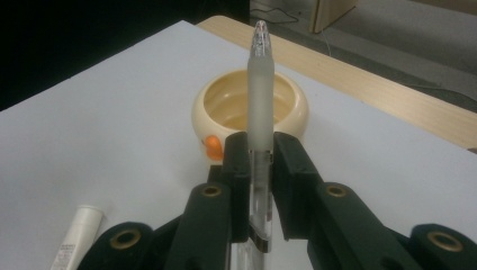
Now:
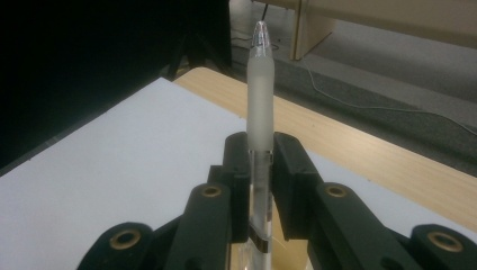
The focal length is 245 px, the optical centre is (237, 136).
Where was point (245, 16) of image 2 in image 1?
out of view
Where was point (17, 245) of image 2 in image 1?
[67, 134]
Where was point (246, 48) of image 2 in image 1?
[266, 20]
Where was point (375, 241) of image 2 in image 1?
on the gripper
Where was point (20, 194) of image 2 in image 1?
[66, 102]
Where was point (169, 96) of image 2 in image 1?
[190, 35]
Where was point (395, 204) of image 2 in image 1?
[383, 119]
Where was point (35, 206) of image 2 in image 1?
[78, 110]
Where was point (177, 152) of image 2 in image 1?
[196, 77]
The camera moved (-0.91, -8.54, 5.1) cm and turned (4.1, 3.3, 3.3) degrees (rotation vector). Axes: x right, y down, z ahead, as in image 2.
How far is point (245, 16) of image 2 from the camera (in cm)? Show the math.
In image 1: out of view, so can't triangulate
Estimated depth: about 227.7 cm
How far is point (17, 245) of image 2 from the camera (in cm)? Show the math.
In image 1: (67, 134)
Lens distortion: small
Corrected for the turn = (67, 134) rotated by (-4.1, -3.3, -3.3) degrees = (45, 163)
Disparity in y = 163 - 245 = -82 px
Pixels from centre = 163 - 136 = 27 px
Depth = (focal length * move down - pixels from centre * move ahead) / disparity = (245 * (-8.54) - 27 * 5.1) / (-82) = (-2092.3 - 137.7) / (-82) = -2230 / (-82) = 27.2 cm
